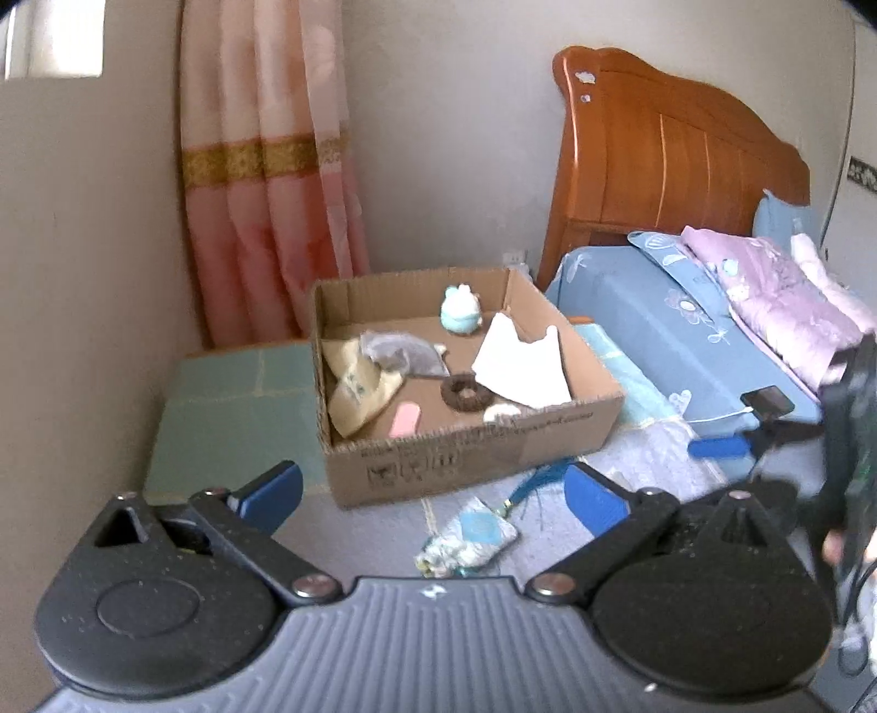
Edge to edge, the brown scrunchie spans 4.5 centimeters.
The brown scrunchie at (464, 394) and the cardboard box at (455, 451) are 10.4 centimeters apart.
